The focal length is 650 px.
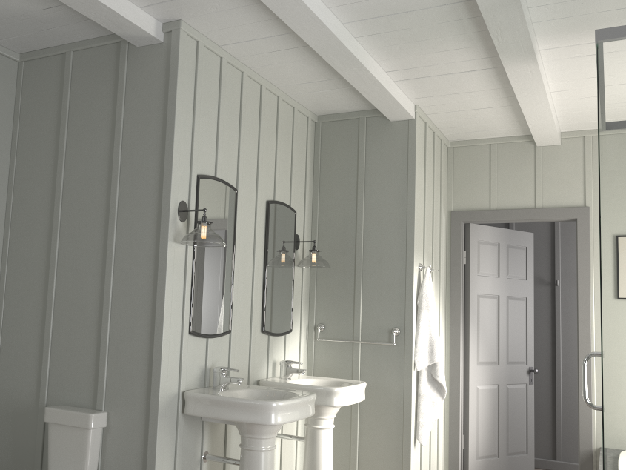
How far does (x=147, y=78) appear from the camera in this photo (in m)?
3.37

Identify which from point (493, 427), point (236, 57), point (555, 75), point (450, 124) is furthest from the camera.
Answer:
point (493, 427)

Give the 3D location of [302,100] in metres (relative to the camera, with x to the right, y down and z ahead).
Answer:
(-0.07, -0.93, 4.56)

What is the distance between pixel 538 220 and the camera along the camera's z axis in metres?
5.22

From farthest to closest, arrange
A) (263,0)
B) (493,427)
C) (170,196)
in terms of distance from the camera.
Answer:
(493,427) > (170,196) > (263,0)

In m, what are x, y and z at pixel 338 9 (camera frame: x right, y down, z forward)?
(0.12, -1.09, 3.20)

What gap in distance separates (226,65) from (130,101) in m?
0.63

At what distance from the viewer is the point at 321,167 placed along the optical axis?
4.87m

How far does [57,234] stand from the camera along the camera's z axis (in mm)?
3481

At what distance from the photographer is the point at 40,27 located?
11.2ft

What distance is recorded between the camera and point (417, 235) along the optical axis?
4628 millimetres

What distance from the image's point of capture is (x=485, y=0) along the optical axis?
9.52 feet

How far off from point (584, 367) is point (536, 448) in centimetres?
397

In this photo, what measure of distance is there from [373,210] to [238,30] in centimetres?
173

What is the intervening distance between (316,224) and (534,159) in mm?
1831

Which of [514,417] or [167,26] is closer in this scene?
[167,26]

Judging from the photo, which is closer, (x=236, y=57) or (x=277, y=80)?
(x=236, y=57)

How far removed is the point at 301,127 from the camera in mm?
4684

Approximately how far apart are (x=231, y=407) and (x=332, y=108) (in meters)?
2.44

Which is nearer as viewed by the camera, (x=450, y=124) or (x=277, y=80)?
(x=277, y=80)

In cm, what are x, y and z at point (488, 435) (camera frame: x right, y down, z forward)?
(140, 161, 539)

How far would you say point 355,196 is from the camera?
473 centimetres

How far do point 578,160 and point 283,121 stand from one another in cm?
232
